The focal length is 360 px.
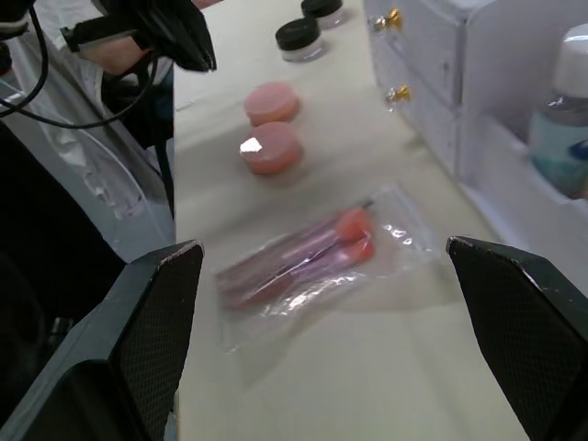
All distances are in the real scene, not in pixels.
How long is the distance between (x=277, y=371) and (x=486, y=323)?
15.3 centimetres

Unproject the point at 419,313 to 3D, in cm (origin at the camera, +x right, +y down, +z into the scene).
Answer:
(7.1, 5.5, 20.7)

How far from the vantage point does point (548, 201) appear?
169mm

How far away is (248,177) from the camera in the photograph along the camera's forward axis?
12.83 inches

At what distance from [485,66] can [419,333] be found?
0.14 meters

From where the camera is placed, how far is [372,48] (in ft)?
1.03

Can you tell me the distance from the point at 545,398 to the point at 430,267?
0.16 m

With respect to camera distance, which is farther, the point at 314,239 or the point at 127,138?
the point at 127,138

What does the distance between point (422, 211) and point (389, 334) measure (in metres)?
0.09

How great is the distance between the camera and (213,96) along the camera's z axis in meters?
0.44

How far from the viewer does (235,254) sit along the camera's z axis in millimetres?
273

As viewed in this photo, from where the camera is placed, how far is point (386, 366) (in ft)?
0.64

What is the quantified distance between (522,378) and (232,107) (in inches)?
15.33

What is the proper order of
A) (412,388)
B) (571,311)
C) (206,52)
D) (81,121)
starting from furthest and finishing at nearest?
(81,121), (206,52), (412,388), (571,311)

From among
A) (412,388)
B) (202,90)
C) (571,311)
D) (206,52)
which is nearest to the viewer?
(571,311)

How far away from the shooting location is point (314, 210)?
0.28 m

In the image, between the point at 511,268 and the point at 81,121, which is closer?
the point at 511,268

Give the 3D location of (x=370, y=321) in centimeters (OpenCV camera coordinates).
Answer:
(4.4, 6.1, 21.3)

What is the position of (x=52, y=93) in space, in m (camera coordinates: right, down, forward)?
(-0.634, -0.323, 0.931)

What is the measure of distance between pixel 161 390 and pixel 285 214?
0.22 metres

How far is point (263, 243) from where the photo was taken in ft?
0.89

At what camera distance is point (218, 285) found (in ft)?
0.85

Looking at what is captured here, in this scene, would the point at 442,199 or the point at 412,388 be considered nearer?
the point at 412,388
